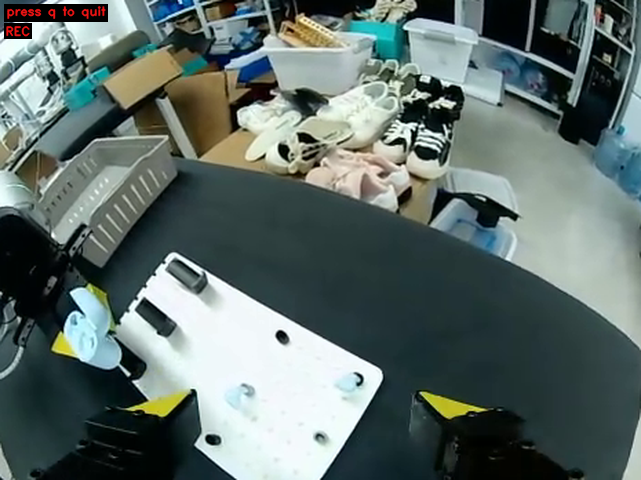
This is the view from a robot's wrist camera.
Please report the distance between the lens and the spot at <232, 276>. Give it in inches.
The spot at <232, 276> sits about 12.8 inches away.
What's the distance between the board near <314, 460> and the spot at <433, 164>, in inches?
It's about 27.9 inches.
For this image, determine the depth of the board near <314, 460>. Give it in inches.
I'd say 7.6 inches.
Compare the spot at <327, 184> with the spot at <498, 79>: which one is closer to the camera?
The spot at <327, 184> is in front.
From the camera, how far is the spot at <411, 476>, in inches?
That's 7.0 inches.
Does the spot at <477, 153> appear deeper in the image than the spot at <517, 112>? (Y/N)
N.
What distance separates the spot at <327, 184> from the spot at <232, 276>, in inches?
Around 16.1 inches, point to point.
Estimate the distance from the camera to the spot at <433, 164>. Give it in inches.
It's roughly 27.8 inches from the lens.
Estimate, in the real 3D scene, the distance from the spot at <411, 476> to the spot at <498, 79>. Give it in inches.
It comes to 64.8 inches.
